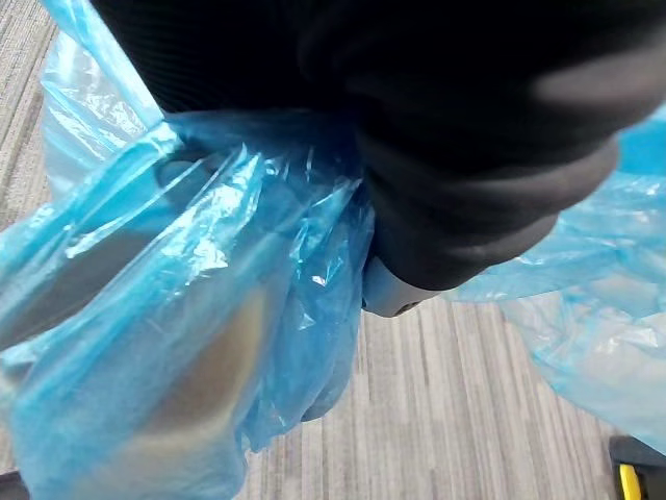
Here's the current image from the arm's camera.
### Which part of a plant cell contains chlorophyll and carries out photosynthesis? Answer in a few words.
The chloroplast

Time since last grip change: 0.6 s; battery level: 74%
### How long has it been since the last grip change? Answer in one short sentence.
It has been 0.6 s since the last grip change.

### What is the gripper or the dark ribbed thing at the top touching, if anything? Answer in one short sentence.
It is touching thin, see-through blue plastic that looks like a bag.

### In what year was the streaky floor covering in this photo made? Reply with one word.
Unknown

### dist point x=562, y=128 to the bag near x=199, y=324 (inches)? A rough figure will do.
3

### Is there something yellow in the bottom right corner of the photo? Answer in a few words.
Yes, there is.

